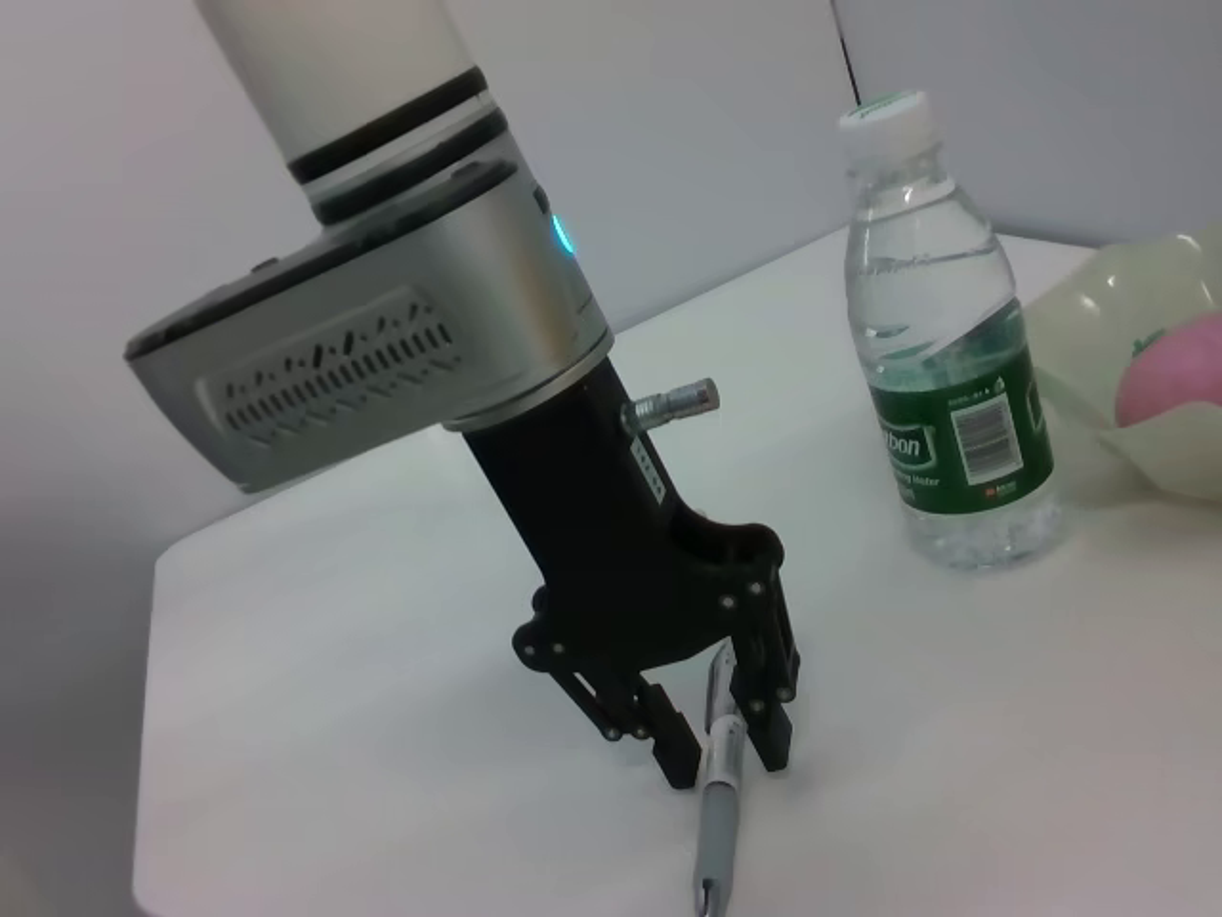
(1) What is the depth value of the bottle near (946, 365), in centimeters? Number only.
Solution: 40.3
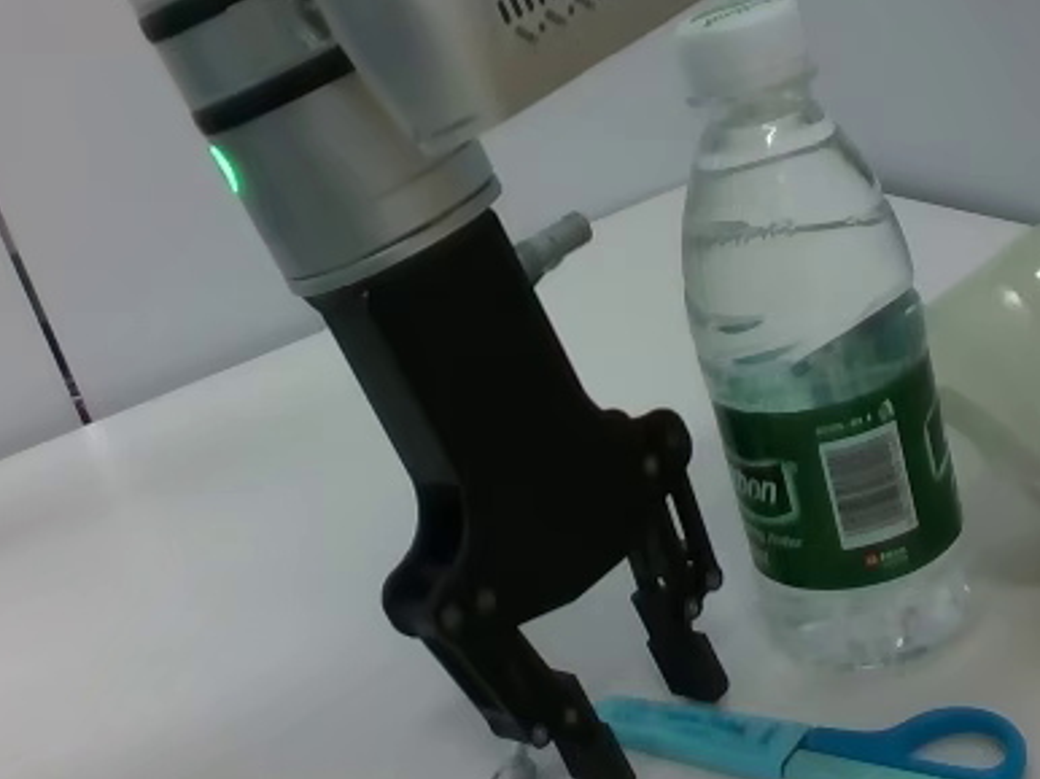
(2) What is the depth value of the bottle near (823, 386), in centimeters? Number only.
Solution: 40.1
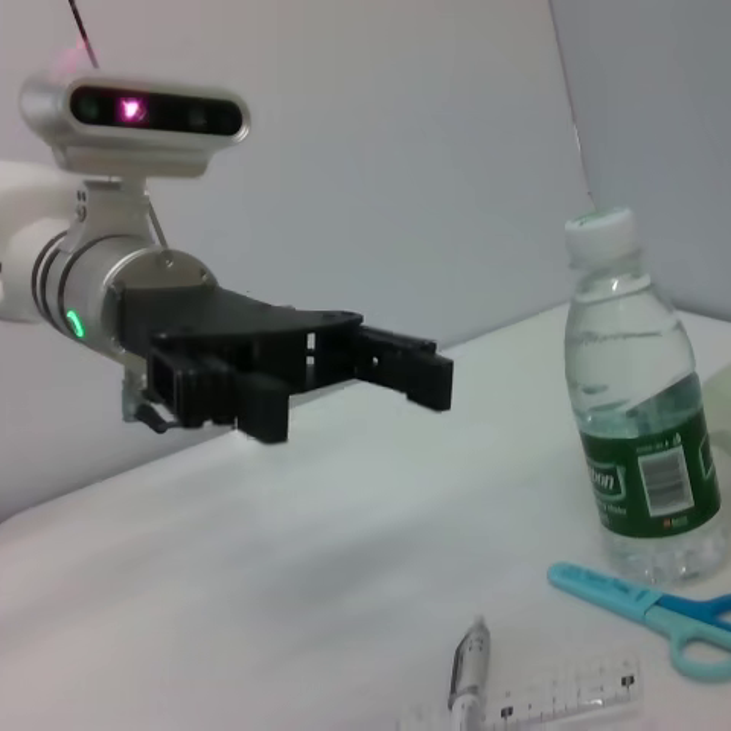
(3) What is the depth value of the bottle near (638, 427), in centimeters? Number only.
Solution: 40.5
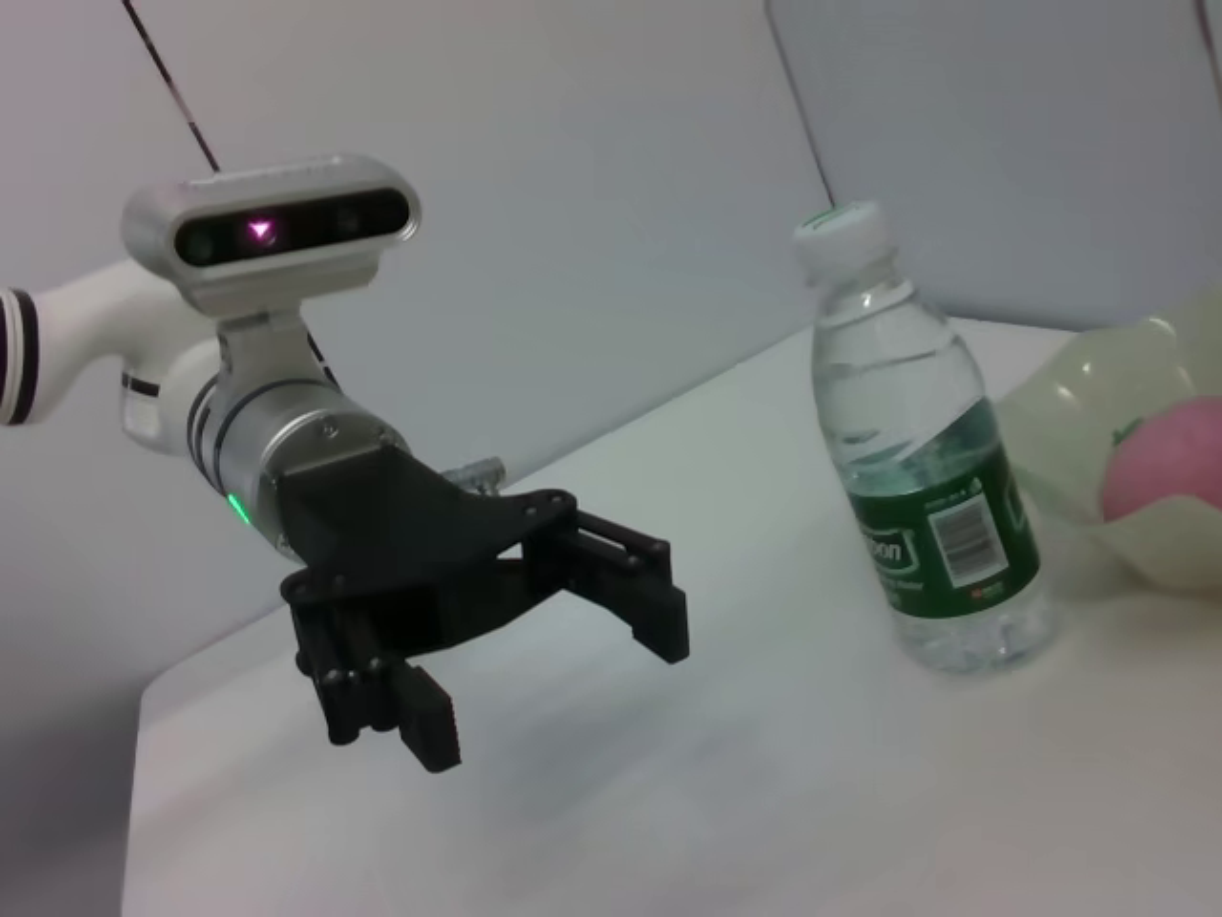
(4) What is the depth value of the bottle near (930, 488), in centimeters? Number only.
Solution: 39.7
